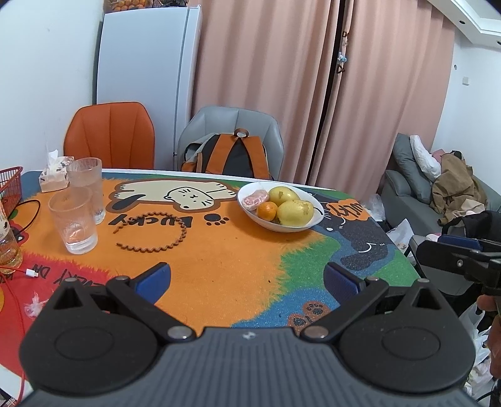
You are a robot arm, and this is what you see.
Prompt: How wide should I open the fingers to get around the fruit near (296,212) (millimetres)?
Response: 53 mm, roughly.

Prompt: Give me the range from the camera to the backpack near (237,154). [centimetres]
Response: Close to 93.6 cm.

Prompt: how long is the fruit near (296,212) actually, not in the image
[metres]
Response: I make the fruit near (296,212) about 0.076 m.

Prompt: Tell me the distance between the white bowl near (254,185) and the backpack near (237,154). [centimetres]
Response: About 38.7 cm apart.

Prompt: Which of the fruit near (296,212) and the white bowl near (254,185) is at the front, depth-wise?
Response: The fruit, by the look of it.

